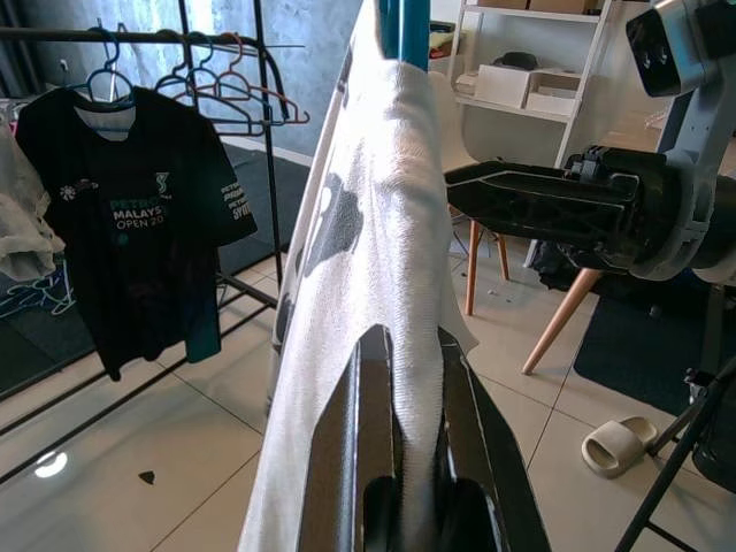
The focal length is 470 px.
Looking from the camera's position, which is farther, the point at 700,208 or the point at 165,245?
the point at 165,245

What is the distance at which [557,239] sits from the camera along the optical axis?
0.702 ft

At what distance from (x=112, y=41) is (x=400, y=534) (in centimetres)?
104.5

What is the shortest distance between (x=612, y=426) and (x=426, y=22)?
4.231 feet

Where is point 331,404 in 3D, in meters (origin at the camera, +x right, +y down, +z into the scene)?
(-0.007, 0.021, 0.074)

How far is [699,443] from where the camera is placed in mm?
871

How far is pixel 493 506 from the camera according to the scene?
63mm

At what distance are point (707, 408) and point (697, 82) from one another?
0.867 meters

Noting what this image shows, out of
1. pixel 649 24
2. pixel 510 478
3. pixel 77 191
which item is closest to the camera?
pixel 510 478

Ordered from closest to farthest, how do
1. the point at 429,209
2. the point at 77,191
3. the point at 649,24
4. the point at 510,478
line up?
the point at 510,478 < the point at 429,209 < the point at 649,24 < the point at 77,191

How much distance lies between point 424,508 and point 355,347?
1.14 inches

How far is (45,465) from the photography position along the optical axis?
1000mm

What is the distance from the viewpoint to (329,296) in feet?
0.424

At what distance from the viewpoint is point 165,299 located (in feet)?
3.005

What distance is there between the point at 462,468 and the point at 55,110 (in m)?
0.907

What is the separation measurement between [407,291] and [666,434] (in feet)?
3.996

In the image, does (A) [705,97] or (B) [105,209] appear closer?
(A) [705,97]

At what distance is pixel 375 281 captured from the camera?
99 millimetres

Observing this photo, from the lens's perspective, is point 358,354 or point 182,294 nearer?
point 358,354

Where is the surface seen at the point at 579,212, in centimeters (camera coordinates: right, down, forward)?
(9.0, -2.6, 20.4)

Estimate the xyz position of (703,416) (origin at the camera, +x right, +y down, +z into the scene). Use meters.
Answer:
(0.602, 0.265, 0.845)

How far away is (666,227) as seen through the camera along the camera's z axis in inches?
8.27

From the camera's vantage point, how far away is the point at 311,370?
125 mm
